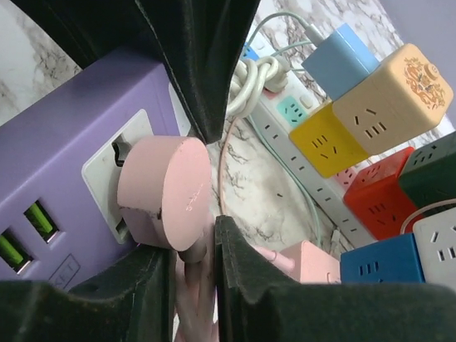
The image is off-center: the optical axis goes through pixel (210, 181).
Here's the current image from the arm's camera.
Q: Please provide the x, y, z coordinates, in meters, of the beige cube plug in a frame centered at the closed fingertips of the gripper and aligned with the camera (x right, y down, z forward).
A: (0.141, -0.076, 0.079)
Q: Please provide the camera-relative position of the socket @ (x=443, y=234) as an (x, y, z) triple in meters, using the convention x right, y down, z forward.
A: (0.165, 0.037, 0.227)
